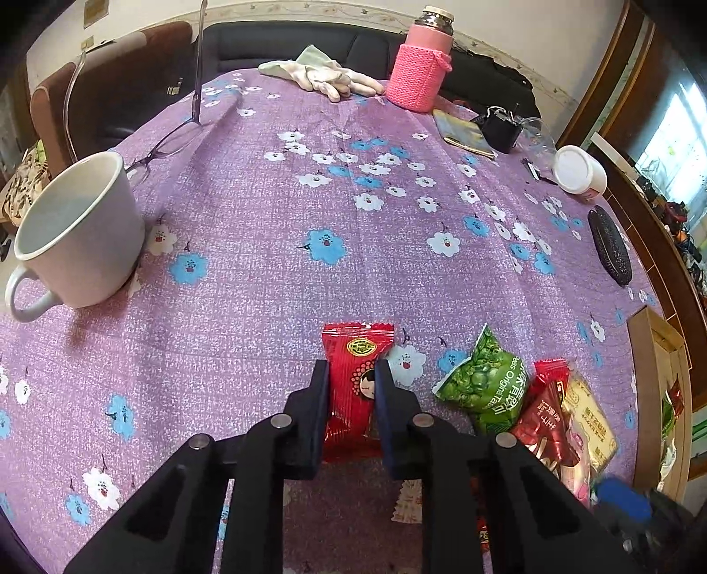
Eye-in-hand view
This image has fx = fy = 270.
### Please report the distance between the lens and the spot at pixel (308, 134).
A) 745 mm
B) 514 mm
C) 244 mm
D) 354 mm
C

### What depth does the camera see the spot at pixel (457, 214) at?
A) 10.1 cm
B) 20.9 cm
B

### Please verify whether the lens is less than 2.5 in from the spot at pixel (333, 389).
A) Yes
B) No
B

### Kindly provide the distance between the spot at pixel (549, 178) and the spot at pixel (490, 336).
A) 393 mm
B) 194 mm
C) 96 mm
A

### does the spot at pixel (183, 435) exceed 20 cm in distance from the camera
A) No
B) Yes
A

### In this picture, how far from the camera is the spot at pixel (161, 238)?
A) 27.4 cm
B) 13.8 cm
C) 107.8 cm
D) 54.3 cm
B

